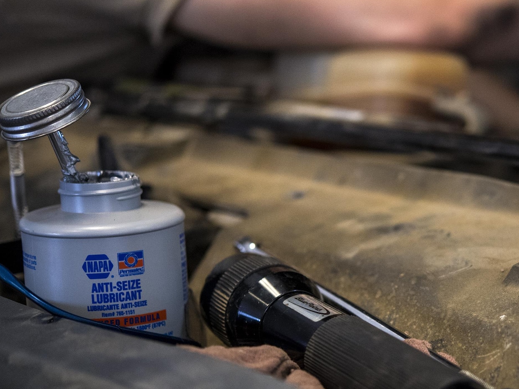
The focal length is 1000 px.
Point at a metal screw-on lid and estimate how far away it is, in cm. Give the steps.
Pixel: (42, 110)
Edges: (0, 125), (83, 94)
Size in pixels = √((83 − 0)² + (125 − 94)²) = 89 px
True size ≈ 4.6 cm
Depth = focal length × true size / size in pixels = 1000 × 4.6 / 89 = 51.7 cm
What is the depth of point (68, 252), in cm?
50.6
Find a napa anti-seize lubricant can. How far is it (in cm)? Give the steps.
Pixel: (97, 228)
Edges: (19, 95), (155, 331)
Size in pixels = √((155 − 19)² + (331 − 95)²) = 272 px
True size ≈ 14.1 cm
Depth = focal length × true size / size in pixels = 1000 × 14.1 / 272 = 51.8 cm
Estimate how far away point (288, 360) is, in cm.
49.9
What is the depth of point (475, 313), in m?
0.531
